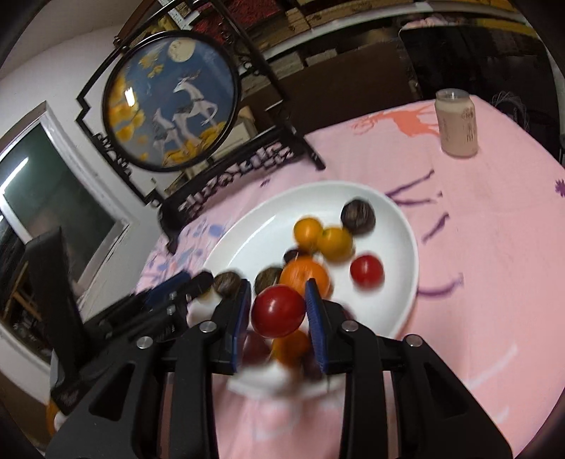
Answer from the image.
distance from camera to point (390, 129): 35.5 centimetres.
distance from camera to point (285, 309): 11.1 centimetres.
distance from camera to point (433, 76): 57.6 centimetres.
distance from camera to point (259, 253): 29.3 centimetres.
distance from camera to point (152, 299): 17.0 centimetres.
distance from camera to point (208, 103): 35.2 centimetres.
